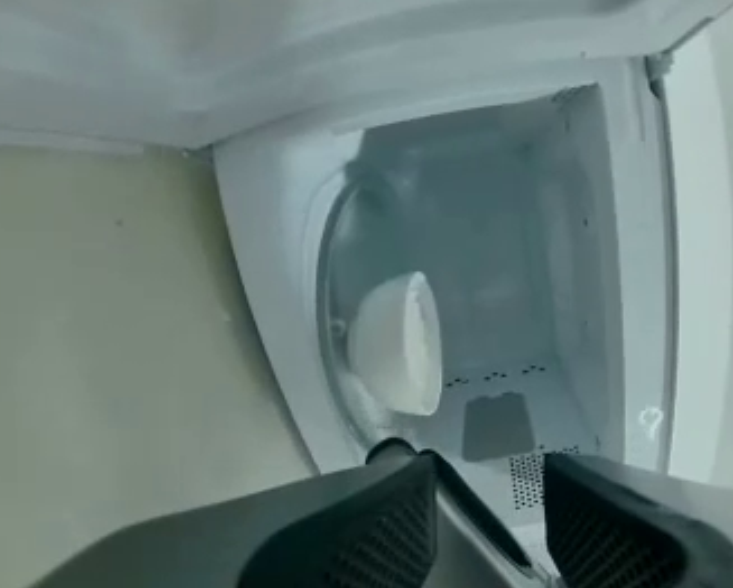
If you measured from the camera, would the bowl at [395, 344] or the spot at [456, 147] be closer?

the bowl at [395, 344]

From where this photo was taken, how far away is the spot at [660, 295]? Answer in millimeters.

roughly 127 millimeters

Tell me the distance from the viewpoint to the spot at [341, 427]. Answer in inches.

roughly 8.3 inches

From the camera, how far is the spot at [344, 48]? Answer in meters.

roughly 0.101 meters

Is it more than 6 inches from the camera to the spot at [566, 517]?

no

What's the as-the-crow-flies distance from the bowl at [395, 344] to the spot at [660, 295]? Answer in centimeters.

roughly 14.9 centimeters

